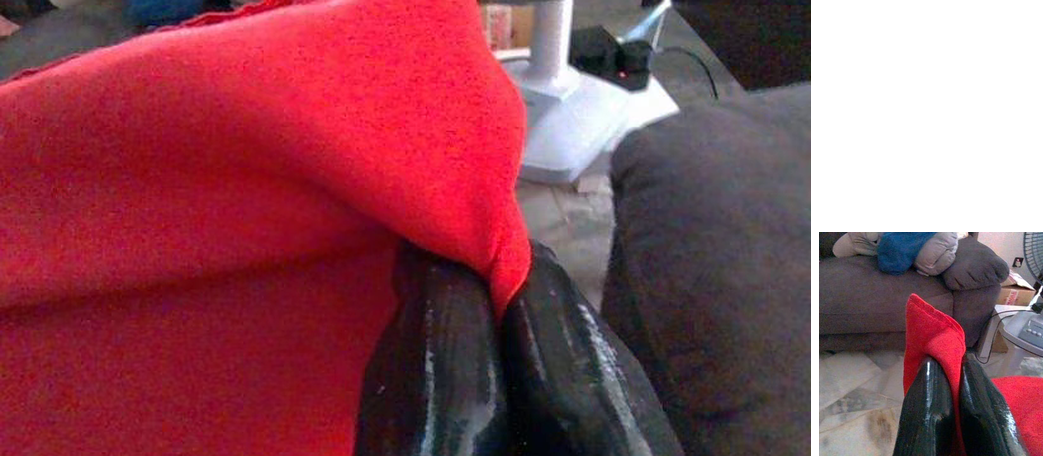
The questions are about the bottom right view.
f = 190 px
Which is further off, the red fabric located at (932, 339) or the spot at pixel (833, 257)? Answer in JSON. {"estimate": "spot at pixel (833, 257)"}
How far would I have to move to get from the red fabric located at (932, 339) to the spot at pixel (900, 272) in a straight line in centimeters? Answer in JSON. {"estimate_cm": 86.5}
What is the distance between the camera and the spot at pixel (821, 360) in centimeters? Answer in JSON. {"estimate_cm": 104.5}
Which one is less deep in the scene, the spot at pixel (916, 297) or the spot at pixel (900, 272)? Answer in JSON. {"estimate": "spot at pixel (916, 297)"}
